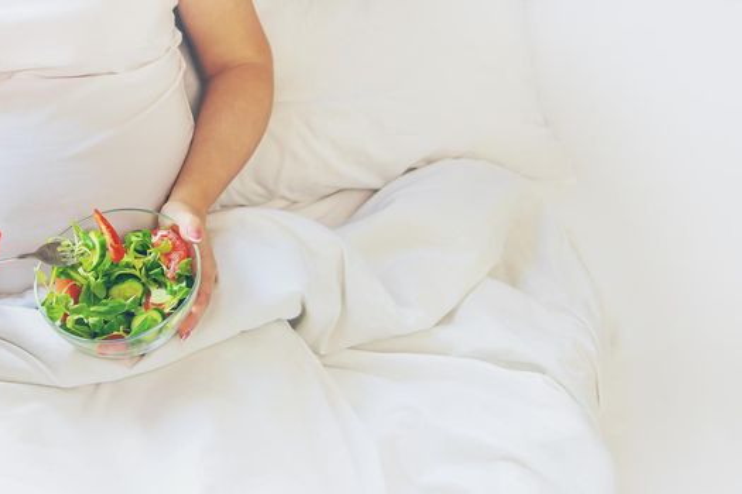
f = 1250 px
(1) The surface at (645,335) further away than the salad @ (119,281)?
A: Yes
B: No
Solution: A
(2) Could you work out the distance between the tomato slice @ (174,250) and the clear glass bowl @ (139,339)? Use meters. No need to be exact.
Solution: 0.1 m.
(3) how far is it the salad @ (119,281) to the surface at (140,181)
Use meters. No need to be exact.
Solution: 0.2 m.
